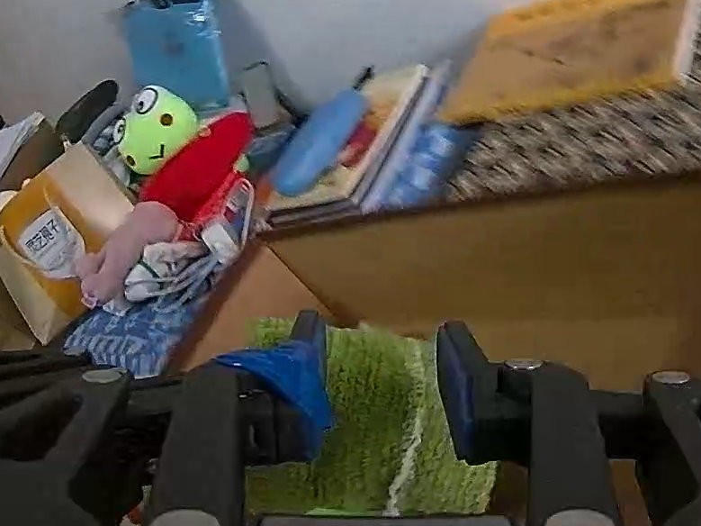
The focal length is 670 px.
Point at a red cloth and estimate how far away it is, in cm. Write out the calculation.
Location: (196, 169)
Edge pixels: (165, 203), (249, 119)
Apparent span = sqrt((249 - 165)**2 + (203 - 119)**2) = 119 px
Real span ~ 16.3 cm
Distance from the camera = focal length * real span / apparent span = 670 * 16.3 / 119 = 91.8 cm
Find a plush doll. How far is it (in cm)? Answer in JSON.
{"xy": [101, 271], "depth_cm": 79.3}
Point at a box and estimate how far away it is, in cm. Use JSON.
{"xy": [615, 279], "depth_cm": 34.6}
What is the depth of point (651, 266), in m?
0.327
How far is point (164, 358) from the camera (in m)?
0.656
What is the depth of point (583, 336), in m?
0.378
